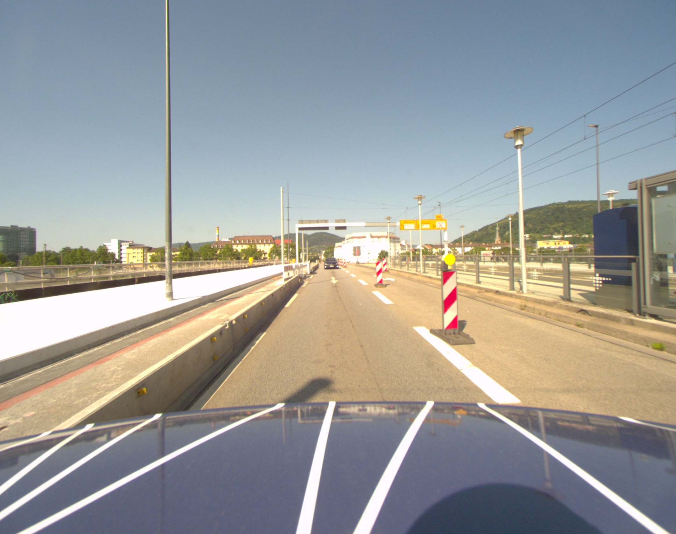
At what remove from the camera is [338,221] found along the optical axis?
182 ft

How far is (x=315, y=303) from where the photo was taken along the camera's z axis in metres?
10.1

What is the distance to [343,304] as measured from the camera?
9.62 metres

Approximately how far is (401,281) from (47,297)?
52.4ft

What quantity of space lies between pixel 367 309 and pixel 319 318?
170 centimetres

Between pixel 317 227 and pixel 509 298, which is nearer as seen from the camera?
pixel 509 298

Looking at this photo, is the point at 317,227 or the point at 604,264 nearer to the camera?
the point at 604,264

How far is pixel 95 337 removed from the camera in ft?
18.7

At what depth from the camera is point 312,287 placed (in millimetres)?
14964

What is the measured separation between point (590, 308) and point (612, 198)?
14.8m

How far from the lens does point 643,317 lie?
490cm

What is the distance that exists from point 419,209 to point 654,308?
1247 centimetres

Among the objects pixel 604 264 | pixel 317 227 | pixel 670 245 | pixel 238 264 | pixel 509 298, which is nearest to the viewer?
pixel 670 245

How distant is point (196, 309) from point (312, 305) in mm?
3967

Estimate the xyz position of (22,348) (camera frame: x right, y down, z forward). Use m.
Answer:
(-5.56, 1.43, 5.01)

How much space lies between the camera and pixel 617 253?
18.3ft

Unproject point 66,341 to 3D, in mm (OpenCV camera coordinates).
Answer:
(-5160, 1410, 5415)

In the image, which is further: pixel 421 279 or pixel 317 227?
pixel 317 227

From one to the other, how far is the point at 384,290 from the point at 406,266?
1081 cm

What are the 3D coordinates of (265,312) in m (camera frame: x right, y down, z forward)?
(-1.88, 1.14, 7.39)

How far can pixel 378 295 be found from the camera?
38.2ft

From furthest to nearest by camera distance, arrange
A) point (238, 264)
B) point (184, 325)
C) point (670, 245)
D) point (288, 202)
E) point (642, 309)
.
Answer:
1. point (288, 202)
2. point (238, 264)
3. point (184, 325)
4. point (642, 309)
5. point (670, 245)

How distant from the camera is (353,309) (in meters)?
8.84
